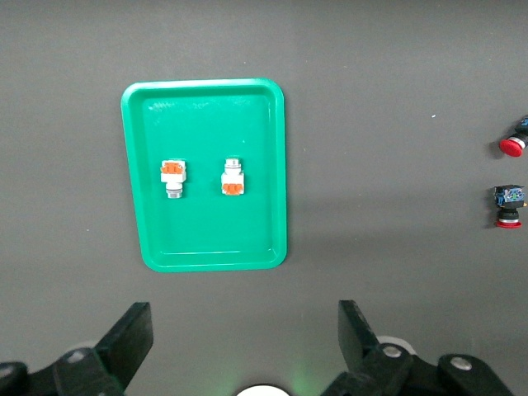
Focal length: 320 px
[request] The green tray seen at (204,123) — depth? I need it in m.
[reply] 0.550 m
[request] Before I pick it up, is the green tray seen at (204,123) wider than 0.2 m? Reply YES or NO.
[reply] YES
